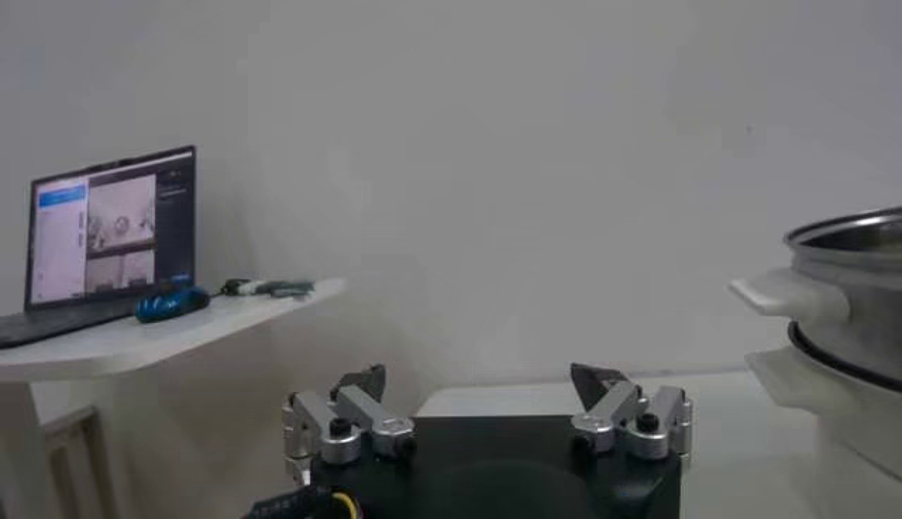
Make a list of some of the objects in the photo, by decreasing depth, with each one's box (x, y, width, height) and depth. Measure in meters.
1. black laptop: [0, 147, 196, 201], 0.735 m
2. blue computer mouse: [135, 286, 75, 37], 0.503 m
3. white electric cooker: [730, 209, 172, 310], 0.276 m
4. silver cooking pot: [730, 207, 172, 181], 0.262 m

